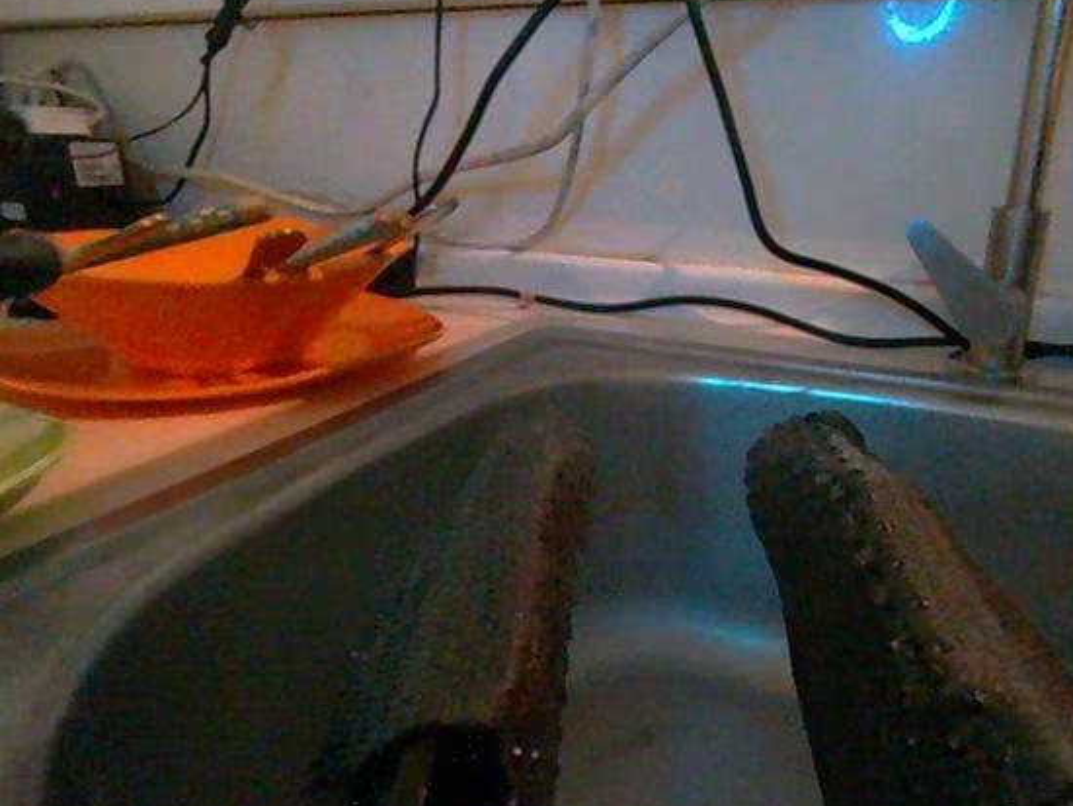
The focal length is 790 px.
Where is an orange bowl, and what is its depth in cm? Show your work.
Location: (180, 313)
Opposite edges: (101, 340), (389, 262)
Apparent span = √((389 - 101)² + (340 - 262)²) = 298 px
Actual span ≈ 13.2 cm
Distance from the camera = focal length × actual span / apparent span = 790 × 13.2 / 298 = 35.0 cm
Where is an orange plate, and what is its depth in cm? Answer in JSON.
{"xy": [45, 373], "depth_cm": 35.3}
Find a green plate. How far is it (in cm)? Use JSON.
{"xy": [32, 440], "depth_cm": 26.3}
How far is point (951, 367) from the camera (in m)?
0.42
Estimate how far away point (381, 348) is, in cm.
38.8
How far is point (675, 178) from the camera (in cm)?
49.0
